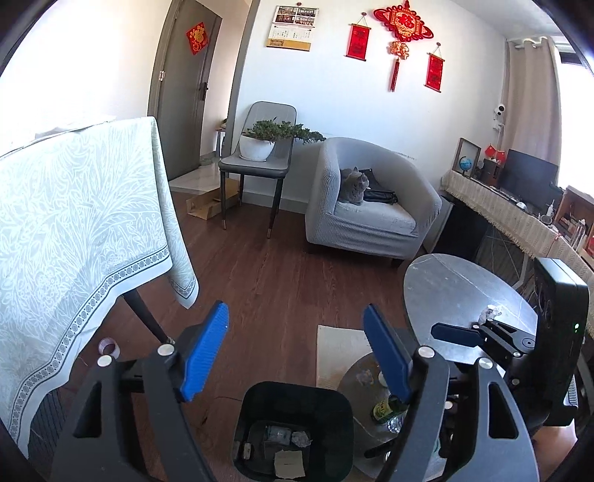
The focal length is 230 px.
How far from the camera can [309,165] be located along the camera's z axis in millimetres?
1613

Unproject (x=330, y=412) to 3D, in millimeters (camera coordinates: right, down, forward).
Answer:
(83, 390, 426)

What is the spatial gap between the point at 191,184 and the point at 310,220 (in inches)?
57.62

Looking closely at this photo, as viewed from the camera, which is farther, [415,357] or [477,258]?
[477,258]

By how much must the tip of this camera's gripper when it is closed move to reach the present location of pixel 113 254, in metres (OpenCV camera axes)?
(-0.288, -0.020, 0.147)

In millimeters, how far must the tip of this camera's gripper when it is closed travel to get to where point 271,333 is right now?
764

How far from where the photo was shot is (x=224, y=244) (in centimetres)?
128.0

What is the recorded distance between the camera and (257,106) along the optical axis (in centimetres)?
139.3

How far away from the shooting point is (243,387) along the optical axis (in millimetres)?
618

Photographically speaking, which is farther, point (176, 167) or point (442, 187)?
point (176, 167)

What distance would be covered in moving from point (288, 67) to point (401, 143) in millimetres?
1007

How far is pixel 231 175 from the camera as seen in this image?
5.706 feet

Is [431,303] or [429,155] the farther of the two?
[429,155]

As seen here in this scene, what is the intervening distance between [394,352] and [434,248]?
181.6 centimetres

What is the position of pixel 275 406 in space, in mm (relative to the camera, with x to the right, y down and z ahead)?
(-48, 401, 467)

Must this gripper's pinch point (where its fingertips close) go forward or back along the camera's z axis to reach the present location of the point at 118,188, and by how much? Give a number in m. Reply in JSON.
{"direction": "forward", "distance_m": 0.127}

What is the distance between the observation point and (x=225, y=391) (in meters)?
0.590

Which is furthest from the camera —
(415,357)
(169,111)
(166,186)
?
(169,111)

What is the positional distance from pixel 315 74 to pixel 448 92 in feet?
3.463

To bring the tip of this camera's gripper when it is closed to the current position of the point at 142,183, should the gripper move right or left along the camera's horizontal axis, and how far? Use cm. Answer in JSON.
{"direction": "left", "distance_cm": 24.5}

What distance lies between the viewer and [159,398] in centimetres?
5.5

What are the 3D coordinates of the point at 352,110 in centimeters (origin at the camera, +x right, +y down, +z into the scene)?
(41.1, -96.9, 138.9)

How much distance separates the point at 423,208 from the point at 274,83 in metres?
1.303

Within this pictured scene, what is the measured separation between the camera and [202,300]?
0.899 meters

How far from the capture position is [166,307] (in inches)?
32.15

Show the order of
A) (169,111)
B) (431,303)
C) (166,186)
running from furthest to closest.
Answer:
1. (169,111)
2. (166,186)
3. (431,303)

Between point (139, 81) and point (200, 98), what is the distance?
3.117 feet
